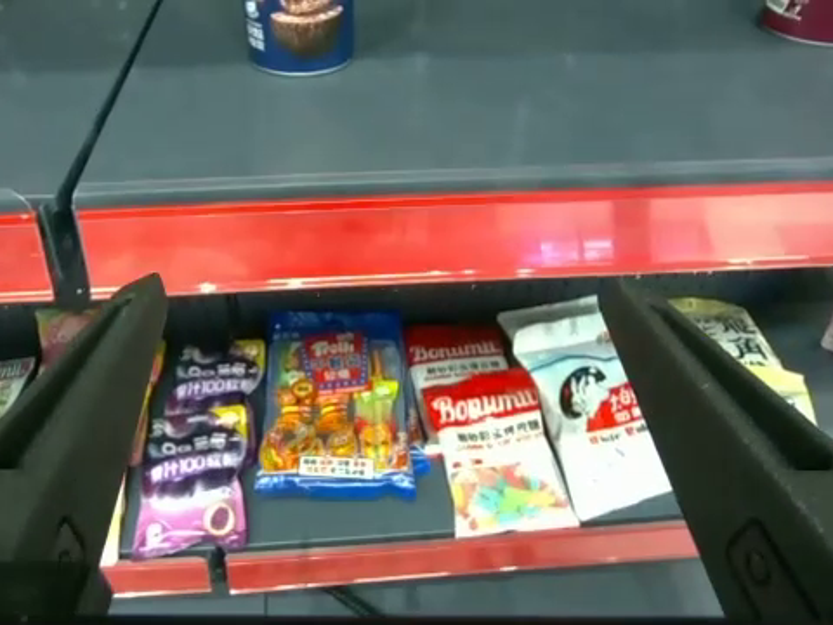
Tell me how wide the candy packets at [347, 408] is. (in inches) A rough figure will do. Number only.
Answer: 6
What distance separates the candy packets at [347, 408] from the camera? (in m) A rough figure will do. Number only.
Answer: 0.61
